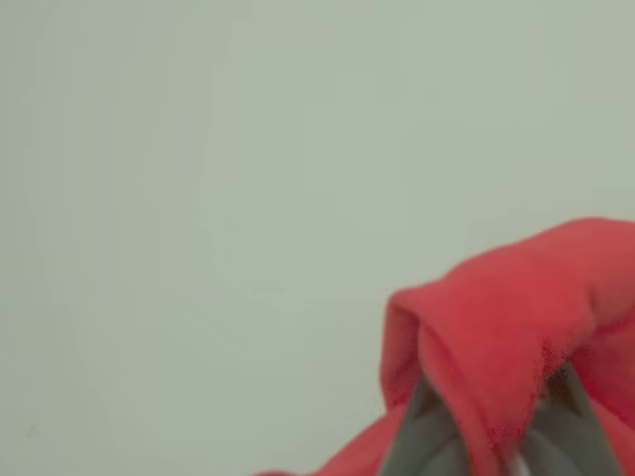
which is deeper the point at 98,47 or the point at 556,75 The point at 556,75
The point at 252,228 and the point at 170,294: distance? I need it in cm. 7.3 centimeters
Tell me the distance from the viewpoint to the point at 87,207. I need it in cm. 48.5 centimeters
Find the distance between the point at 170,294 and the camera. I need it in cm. 51.4 centimeters
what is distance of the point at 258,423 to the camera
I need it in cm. 55.7 centimeters
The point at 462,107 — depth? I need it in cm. 54.2 centimeters
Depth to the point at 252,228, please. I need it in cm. 51.9 centimeters
